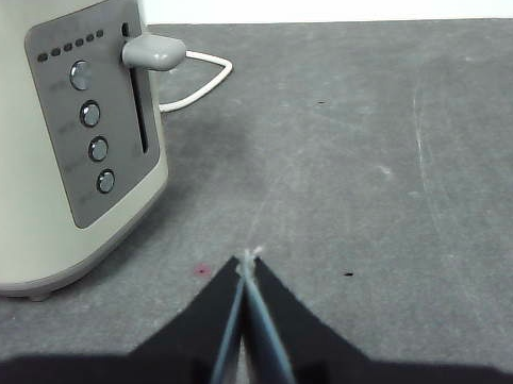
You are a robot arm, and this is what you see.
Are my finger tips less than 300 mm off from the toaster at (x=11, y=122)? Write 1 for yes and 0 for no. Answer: 1
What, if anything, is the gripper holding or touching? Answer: The gripper does not appear to be holding anything.
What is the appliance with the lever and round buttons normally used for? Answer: Toasting bread
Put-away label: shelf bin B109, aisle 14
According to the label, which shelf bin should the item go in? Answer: The item should go in shelf bin B109.
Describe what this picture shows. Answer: A cream-coloured toaster with a grey control panel and a white cord sits at the left of a worn grey surface, with dark gripper fingers at the bottom of the view.
